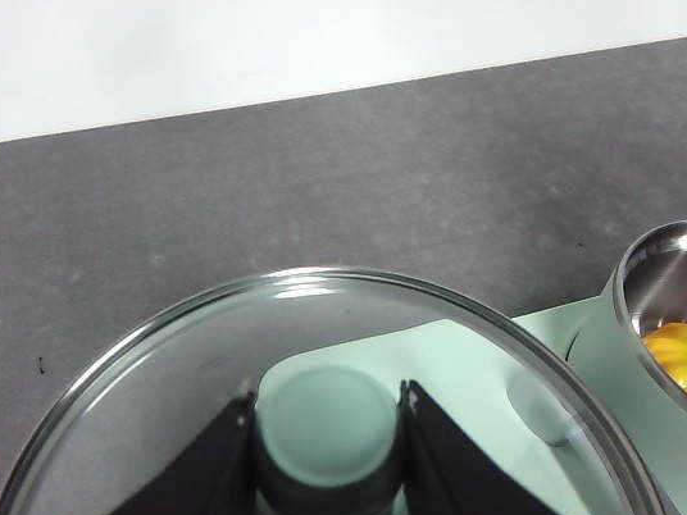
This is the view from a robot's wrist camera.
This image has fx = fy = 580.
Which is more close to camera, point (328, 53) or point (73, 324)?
Point (73, 324) is closer.

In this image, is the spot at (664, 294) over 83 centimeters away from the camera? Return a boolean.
false

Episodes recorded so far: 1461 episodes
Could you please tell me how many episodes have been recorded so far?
1461 episodes.

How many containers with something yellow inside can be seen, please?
Just one.

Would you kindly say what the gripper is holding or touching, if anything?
The gripper has its dark fingers around the pale green knob of the clear lid.

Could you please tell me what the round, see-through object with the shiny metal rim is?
It is a glass lid with a metal rim.

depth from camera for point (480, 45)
The camera is 69.9 centimeters from point (480, 45).

